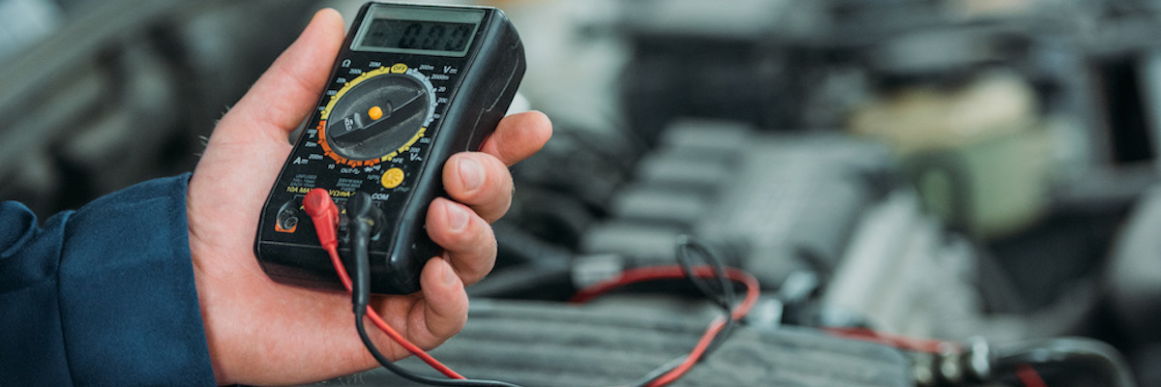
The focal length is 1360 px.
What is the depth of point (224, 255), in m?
0.53
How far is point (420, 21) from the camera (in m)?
0.56
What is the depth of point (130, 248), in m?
0.50
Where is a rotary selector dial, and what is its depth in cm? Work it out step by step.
Location: (376, 115)
Opposite edges: (323, 149), (431, 84)
Apparent span = sqrt((431 - 323)**2 + (149 - 84)**2) = 126 px
Physical span ~ 4.9 cm
Depth = focal length * physical span / apparent span = 1360 * 4.9 / 126 = 52.9 cm
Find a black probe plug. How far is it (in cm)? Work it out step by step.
Location: (361, 246)
Opposite edges: (359, 312), (364, 192)
Apparent span = sqrt((364 - 359)**2 + (312 - 192)**2) = 120 px
Physical span ~ 4.2 cm
Depth = focal length * physical span / apparent span = 1360 * 4.2 / 120 = 47.6 cm
